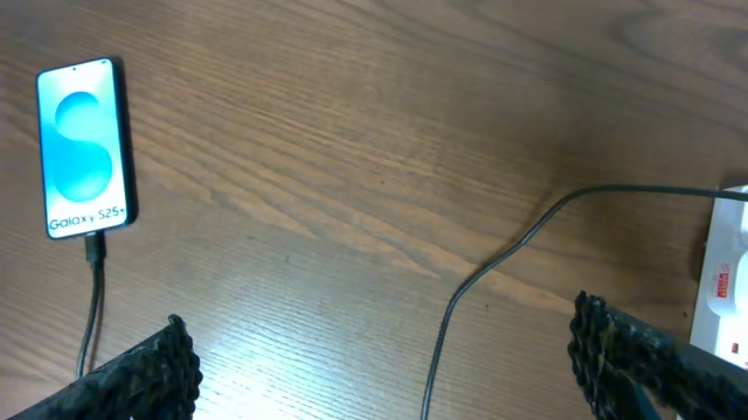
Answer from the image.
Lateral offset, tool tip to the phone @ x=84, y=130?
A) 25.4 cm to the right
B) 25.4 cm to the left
B)
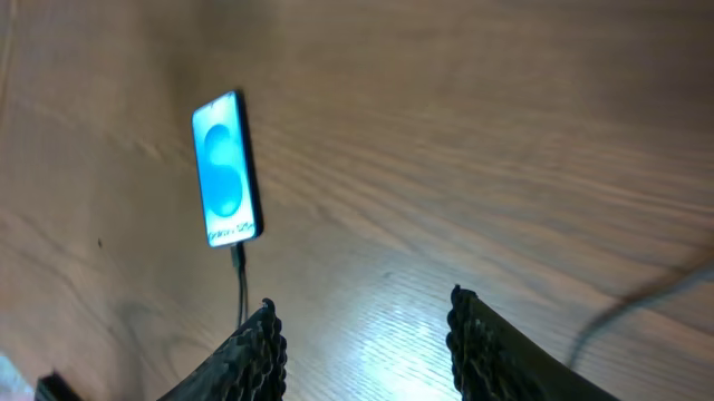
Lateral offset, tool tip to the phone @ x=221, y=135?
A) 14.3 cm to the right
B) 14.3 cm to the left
B)
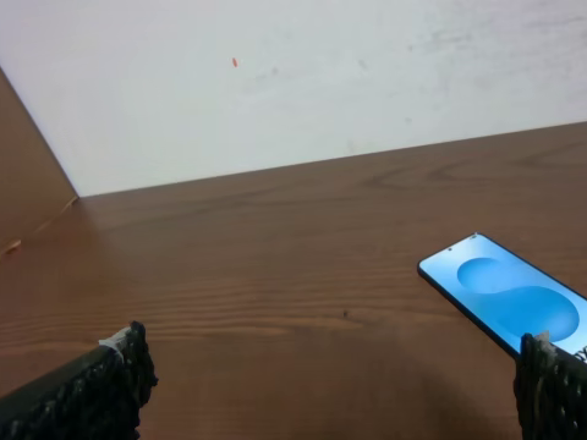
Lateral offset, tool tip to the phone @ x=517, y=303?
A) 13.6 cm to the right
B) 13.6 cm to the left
A)
